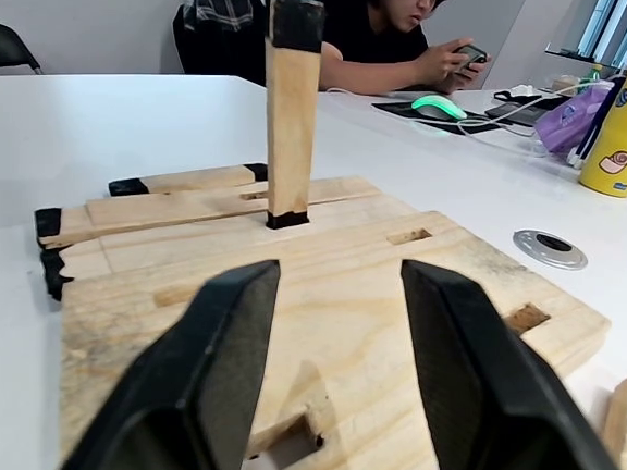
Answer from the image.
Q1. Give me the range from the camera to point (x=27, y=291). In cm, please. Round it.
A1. 18 centimeters

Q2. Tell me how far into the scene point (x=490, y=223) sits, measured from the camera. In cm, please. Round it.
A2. 31 centimeters

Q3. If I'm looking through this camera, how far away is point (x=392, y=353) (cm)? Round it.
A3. 14 centimeters

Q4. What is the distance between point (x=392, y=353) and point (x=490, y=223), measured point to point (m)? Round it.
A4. 0.23 meters

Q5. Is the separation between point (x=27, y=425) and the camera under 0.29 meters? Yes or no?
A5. yes

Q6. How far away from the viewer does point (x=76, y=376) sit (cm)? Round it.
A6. 11 centimeters

